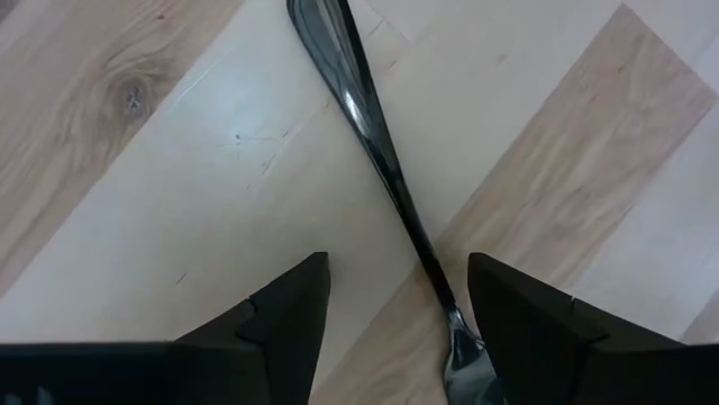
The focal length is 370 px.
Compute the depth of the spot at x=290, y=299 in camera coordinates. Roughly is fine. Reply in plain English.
Along the camera's viewing axis, the spot at x=290, y=299 is 7 cm out.
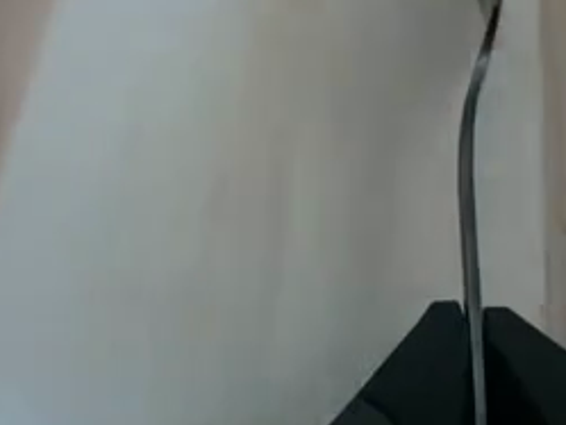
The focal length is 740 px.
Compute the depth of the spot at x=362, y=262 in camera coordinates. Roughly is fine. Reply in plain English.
Along the camera's viewing axis, the spot at x=362, y=262 is 12 cm out.
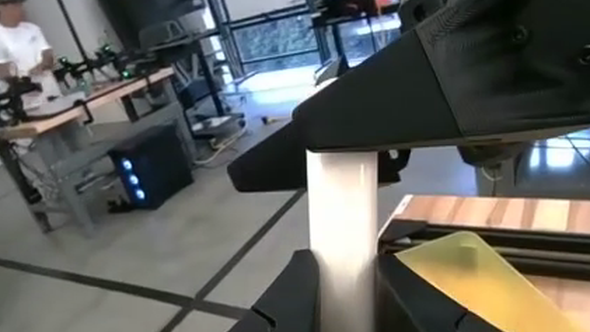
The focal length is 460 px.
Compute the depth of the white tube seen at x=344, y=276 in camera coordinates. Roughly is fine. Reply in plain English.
Along the camera's viewing axis, the white tube seen at x=344, y=276 is 10 cm out.
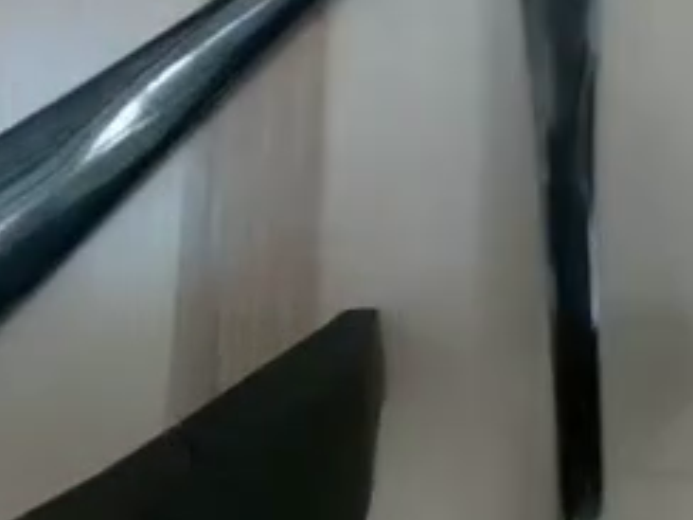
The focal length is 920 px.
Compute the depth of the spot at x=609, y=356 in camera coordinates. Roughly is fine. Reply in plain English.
Along the camera's viewing axis, the spot at x=609, y=356 is 11 cm out.
